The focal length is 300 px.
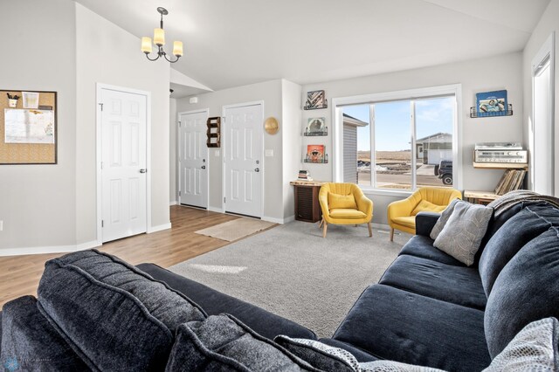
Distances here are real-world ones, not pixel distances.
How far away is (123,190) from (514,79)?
17.4 feet

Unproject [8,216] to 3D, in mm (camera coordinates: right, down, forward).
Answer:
(-3203, 356, 3590)

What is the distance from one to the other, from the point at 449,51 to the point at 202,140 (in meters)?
4.58

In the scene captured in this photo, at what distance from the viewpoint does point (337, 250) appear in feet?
12.3

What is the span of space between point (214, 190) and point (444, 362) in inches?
215

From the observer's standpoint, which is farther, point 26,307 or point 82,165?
point 82,165

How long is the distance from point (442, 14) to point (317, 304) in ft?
10.2

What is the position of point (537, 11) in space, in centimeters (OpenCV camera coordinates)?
(228, -154, 269)

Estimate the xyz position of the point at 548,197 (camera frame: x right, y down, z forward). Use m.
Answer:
(1.68, 0.07, 1.89)

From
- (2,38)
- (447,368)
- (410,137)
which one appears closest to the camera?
(447,368)

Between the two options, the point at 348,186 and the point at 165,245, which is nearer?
the point at 165,245

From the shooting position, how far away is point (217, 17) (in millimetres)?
3824

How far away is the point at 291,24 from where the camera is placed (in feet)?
12.1

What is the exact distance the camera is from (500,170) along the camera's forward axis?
3.90 m

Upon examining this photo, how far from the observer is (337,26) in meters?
3.57

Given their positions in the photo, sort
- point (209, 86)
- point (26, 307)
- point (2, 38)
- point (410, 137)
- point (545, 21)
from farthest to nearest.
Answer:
point (209, 86)
point (410, 137)
point (2, 38)
point (545, 21)
point (26, 307)

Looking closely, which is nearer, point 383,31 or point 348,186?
point 383,31

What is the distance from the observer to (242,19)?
12.4ft

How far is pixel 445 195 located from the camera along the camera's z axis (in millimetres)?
3896

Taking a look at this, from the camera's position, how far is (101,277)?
2.38 ft

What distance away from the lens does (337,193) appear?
4.75 meters

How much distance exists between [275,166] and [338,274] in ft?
8.76

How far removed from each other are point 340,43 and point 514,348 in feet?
12.8
